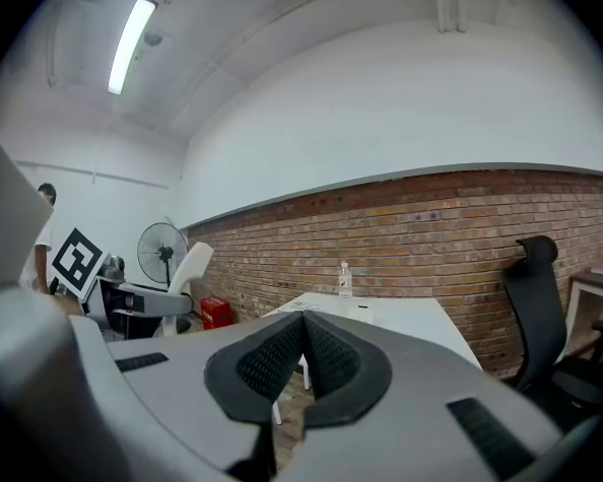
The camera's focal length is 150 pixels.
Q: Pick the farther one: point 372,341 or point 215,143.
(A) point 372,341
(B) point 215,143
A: (B) point 215,143
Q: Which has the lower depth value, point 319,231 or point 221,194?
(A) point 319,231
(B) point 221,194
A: (A) point 319,231
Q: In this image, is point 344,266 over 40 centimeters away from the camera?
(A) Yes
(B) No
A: (A) Yes
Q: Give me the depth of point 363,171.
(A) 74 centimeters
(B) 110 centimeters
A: (A) 74 centimeters
